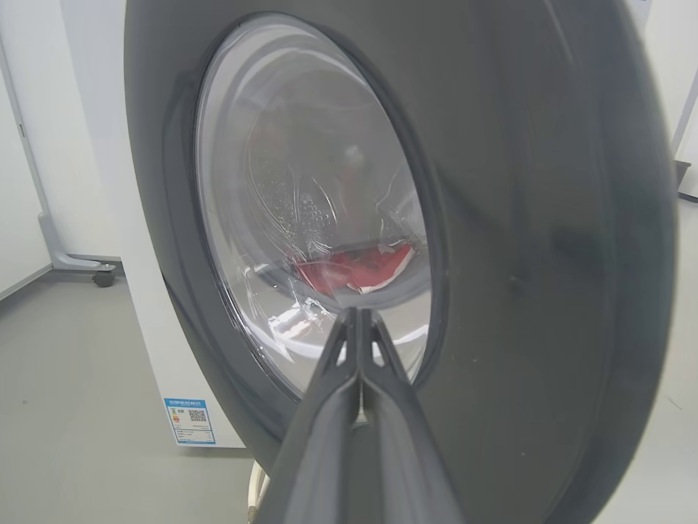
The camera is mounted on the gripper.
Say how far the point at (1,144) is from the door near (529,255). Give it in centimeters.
109.8 centimeters
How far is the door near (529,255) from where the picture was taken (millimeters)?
Close to 108 millimeters.
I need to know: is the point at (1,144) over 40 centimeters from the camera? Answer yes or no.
Yes.
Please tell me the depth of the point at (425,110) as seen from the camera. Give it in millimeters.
Maybe 119 millimeters.
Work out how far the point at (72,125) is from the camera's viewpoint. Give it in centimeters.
About 80.2 centimeters.
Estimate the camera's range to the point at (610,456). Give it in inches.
It's roughly 4.5 inches from the lens.
